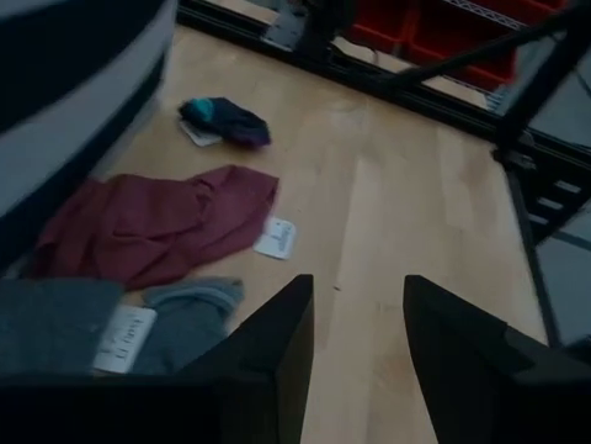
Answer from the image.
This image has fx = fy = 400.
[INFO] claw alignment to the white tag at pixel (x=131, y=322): 15.7cm to the left / 11.6cm down
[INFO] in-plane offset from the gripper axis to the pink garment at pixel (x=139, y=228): 16.6cm to the left / 6.1cm down
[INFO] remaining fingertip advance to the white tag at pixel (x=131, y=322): 16.1cm
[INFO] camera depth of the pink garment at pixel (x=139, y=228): 33.3cm
